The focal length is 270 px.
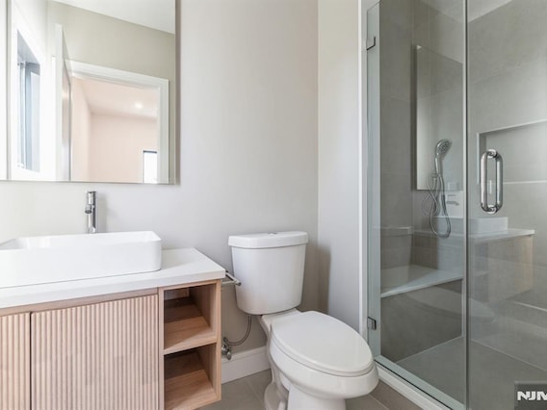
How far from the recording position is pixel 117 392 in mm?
875

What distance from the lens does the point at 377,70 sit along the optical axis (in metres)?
1.46

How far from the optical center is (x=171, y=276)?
0.93 m

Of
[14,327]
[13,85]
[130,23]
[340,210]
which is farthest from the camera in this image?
[340,210]

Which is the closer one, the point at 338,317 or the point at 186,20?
the point at 186,20

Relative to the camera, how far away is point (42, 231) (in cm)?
114

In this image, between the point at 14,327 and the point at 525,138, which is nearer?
the point at 14,327

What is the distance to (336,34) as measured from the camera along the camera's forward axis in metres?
1.71

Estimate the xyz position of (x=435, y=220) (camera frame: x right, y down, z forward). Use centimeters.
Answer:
(88, 9, 152)

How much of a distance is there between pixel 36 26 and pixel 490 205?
226 centimetres

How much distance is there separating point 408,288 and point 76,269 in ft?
5.12

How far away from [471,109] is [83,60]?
6.19 ft

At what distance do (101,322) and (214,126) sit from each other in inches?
41.2

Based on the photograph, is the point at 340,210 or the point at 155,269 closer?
the point at 155,269

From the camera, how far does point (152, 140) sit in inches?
53.0

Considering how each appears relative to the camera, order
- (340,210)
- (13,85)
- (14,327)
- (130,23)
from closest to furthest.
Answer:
(14,327) < (13,85) < (130,23) < (340,210)

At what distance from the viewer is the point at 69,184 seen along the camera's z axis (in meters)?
1.19

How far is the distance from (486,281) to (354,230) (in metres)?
0.71

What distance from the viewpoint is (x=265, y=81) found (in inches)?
64.7

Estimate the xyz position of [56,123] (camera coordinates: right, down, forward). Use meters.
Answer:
(-0.94, -0.35, 1.16)

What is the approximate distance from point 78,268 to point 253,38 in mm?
1478

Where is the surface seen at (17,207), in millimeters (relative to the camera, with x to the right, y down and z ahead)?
(-1046, 10, 1099)

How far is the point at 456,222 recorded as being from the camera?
1437 millimetres
